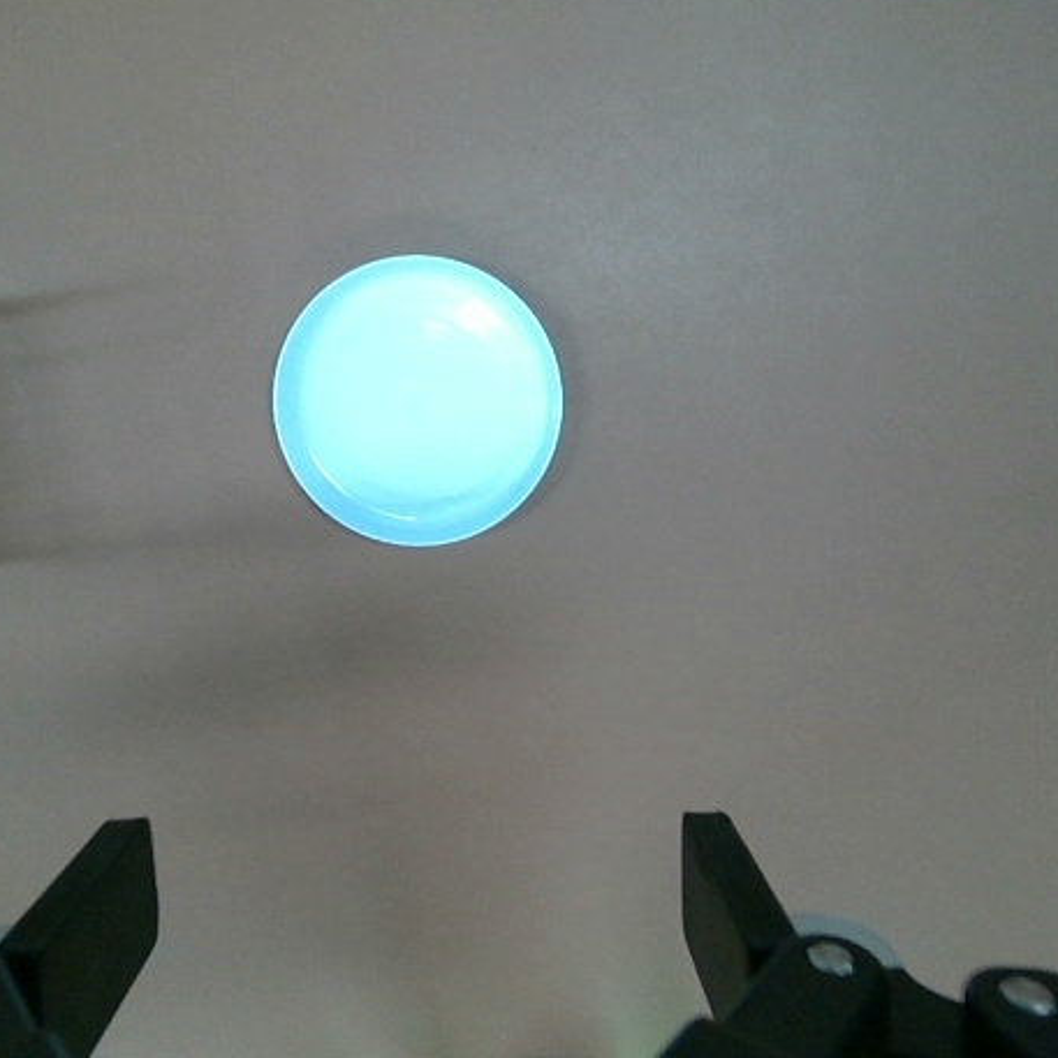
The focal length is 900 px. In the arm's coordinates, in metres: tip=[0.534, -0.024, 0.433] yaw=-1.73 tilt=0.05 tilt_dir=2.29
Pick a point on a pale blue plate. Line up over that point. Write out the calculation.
Pale blue plate: pixel (417, 401)
Going straight down, the gripper lands at: (477, 493)
Gap right in the image ≈ -0.039 m
Gap up in the image ≈ 0.061 m
Image right, in the arm's axes = (cos(yaw), sin(yaw)) = (cos(-1.73), sin(-1.73)) = (-0.159, -0.987)
Image up, in the arm's axes = (-sin(yaw), cos(yaw)) = (0.987, -0.159)
Move = gap right * image right + gap up * image up = -0.039 * (-0.159, -0.987) + 0.061 * (0.987, -0.159) = (0.066, 0.029) m
Target = tip + move = (0.534, -0.024) + (0.066, 0.029) = (0.600, 0.005) m
Distance to move = sqrt(0.066^2 + 0.029^2) = 0.072 m
Lined up before the move (within 0.02 m)? 0.072 >= 0.02, so no
